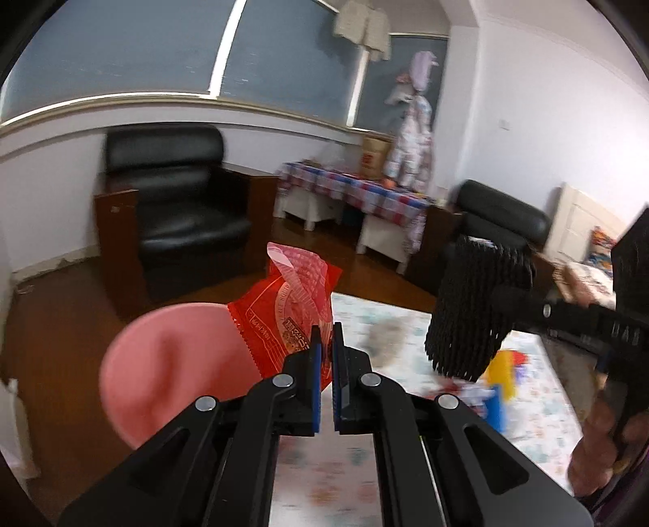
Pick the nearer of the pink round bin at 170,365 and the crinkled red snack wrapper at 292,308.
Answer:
the crinkled red snack wrapper
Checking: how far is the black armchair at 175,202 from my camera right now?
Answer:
around 115.3 cm
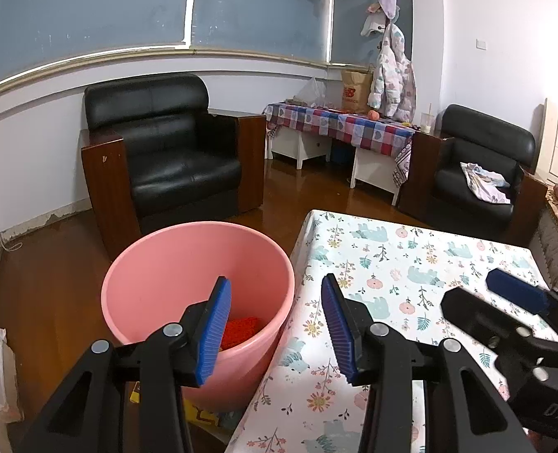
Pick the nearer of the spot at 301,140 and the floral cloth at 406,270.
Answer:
the floral cloth at 406,270
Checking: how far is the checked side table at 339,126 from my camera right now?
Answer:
around 166.6 cm
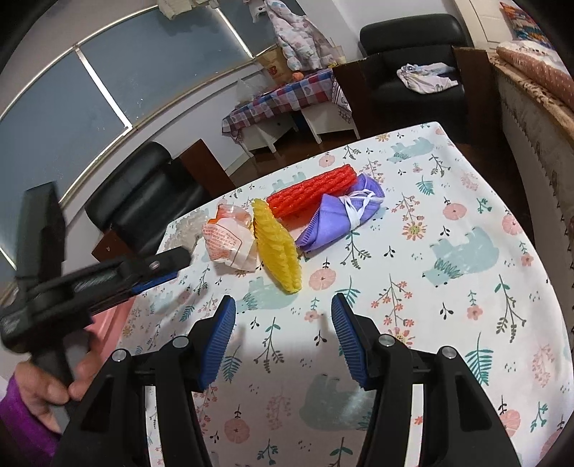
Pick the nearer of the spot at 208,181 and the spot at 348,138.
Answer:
the spot at 208,181
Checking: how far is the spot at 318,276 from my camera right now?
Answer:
around 17.9 cm
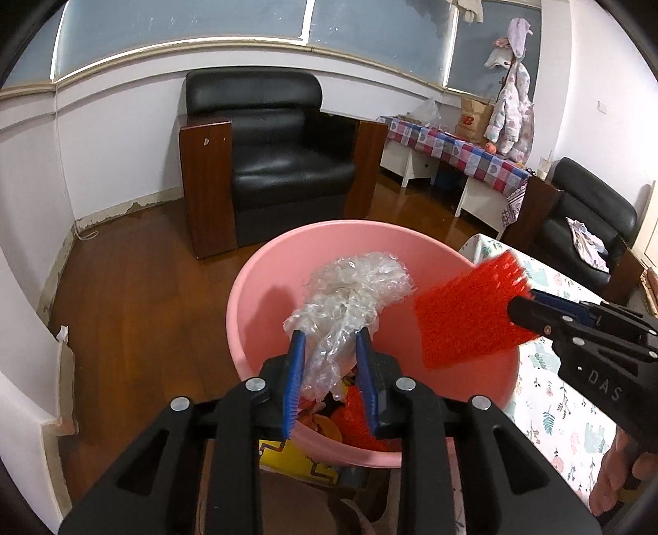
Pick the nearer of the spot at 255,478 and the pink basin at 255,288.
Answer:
the spot at 255,478
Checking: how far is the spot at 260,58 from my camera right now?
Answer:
around 103.4 cm
